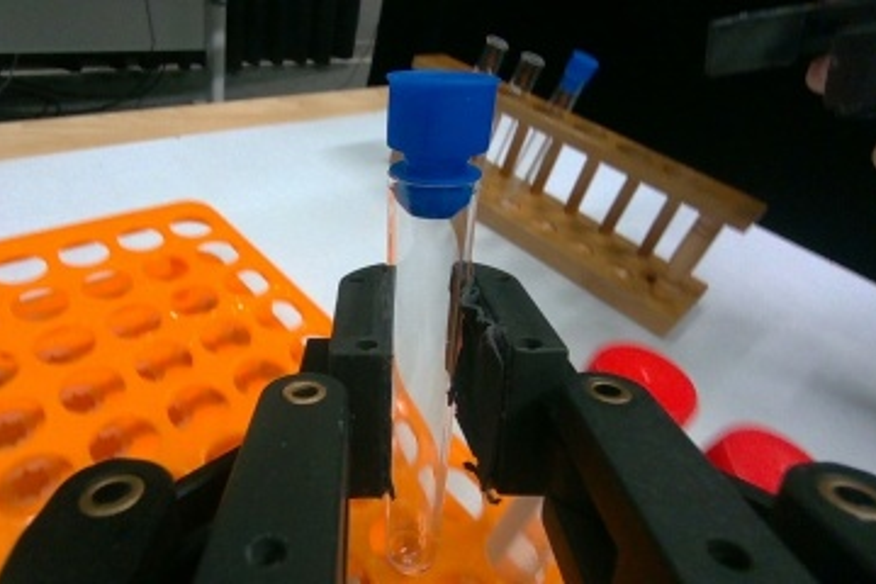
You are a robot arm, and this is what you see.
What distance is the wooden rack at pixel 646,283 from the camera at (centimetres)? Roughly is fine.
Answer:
34 centimetres
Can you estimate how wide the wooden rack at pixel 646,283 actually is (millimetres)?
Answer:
90 millimetres
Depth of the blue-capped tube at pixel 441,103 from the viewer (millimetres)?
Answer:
66 millimetres
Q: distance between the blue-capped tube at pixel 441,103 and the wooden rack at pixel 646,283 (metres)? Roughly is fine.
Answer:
0.32 metres
